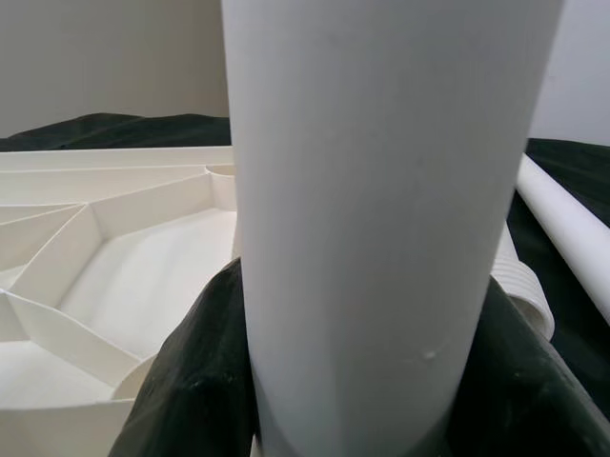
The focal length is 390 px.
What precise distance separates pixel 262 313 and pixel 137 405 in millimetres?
24

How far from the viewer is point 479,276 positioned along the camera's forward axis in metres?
0.06

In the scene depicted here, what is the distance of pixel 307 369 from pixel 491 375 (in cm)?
2.7

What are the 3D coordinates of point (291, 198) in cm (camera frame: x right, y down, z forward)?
(-0.2, -0.3, 5.2)

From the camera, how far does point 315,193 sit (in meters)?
0.05

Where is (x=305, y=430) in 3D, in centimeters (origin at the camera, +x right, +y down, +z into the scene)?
(0.0, 3.3, 6.1)

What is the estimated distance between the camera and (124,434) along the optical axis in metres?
0.06

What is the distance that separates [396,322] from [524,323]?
2.6 cm

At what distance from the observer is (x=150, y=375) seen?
0.06 meters

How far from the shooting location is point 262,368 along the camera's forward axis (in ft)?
0.20

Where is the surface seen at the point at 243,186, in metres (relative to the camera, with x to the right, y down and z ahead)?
(-0.009, -0.006, 0.058)

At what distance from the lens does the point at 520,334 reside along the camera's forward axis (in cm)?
6.0

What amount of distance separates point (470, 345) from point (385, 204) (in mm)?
28

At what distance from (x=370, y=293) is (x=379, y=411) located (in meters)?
0.02

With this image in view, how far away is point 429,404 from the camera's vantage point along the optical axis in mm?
59

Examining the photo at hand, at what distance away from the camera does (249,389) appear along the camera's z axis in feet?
0.21

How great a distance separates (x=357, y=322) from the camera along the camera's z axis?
5.3 centimetres

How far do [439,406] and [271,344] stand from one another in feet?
0.09
